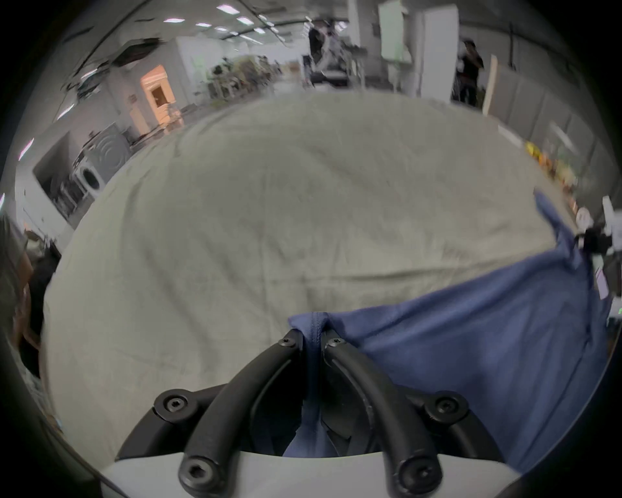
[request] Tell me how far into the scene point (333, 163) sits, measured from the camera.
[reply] It's roughly 8.2 inches from the lens.
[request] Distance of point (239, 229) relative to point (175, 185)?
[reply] I get 6.9 inches.
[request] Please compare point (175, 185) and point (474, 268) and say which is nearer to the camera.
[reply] Point (474, 268) is closest.
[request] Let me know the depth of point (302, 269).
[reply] Approximately 5.4 inches.
